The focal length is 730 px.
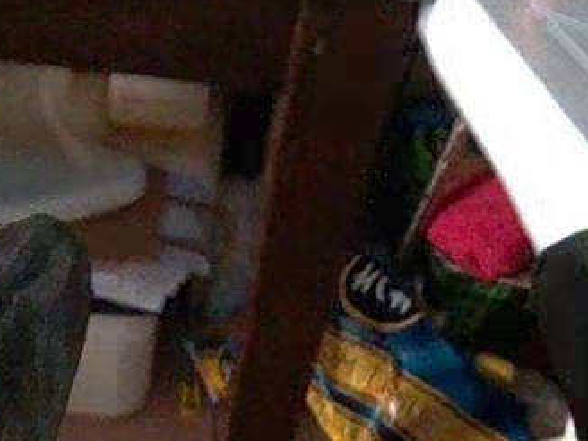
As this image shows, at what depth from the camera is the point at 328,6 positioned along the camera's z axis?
1.240 ft

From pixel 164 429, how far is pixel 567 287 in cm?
86.5

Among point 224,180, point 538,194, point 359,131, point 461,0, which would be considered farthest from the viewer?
point 224,180

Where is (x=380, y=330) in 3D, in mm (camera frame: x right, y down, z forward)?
(96, 122, 817)

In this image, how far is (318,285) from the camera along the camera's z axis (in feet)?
1.671

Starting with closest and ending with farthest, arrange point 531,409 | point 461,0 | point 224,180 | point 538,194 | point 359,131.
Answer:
point 538,194 < point 461,0 < point 359,131 < point 531,409 < point 224,180

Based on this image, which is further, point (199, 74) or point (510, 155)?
point (199, 74)

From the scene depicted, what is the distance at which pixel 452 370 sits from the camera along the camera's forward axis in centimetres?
79.7

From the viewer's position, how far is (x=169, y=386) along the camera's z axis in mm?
949

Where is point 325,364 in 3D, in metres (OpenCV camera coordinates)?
(0.034, 0.159, 0.806)

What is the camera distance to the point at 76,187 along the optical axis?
33.47 inches

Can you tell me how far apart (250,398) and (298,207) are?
20.2cm

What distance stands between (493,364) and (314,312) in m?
0.365

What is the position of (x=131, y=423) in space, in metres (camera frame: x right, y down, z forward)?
(-0.201, 0.252, 0.897)

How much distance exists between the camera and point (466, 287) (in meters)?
0.861

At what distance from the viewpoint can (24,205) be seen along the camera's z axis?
2.653 ft

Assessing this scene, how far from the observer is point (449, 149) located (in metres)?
0.815

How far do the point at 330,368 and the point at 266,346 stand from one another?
273mm

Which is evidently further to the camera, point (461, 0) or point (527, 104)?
point (461, 0)

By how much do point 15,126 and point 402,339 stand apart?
0.544 meters

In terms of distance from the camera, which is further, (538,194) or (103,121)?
(103,121)

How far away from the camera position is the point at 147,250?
0.834 m

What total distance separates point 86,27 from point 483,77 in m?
0.205
